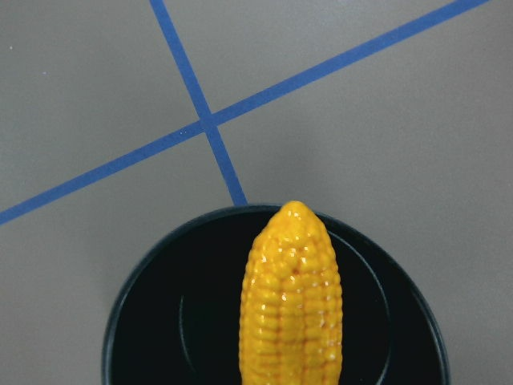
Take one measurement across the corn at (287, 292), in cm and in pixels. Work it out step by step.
Real size ≈ 4.0 cm
Edges: (241, 292), (341, 292)
Size in pixels = 341 − 241 = 100 px
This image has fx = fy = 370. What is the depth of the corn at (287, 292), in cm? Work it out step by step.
Distance = focal length × real size ÷ size in pixels = 370 × 4.0 ÷ 100 = 14.8 cm
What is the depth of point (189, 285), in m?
0.268
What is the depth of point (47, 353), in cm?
29.5
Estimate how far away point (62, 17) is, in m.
0.303
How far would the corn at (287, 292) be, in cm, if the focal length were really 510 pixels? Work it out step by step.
Distance = focal length × real size ÷ size in pixels = 510 × 4.0 ÷ 100 = 20.4 cm
